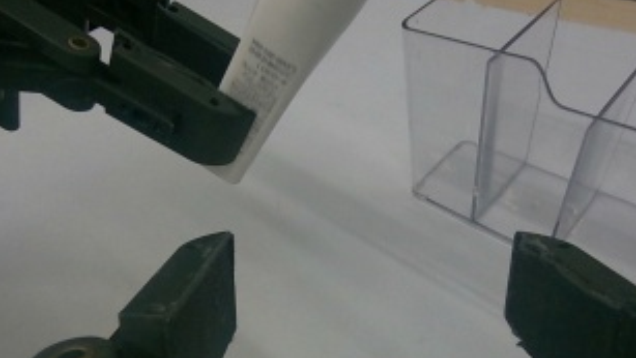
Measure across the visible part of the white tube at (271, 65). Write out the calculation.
Real span: about 1.9 cm
Edges: (240, 44), (299, 85)
Span in the image = sqrt((299 - 240)^2 + (85 - 44)^2) = 72 px
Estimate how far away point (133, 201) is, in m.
0.30
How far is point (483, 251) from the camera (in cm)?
23.2
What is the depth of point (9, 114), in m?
0.12
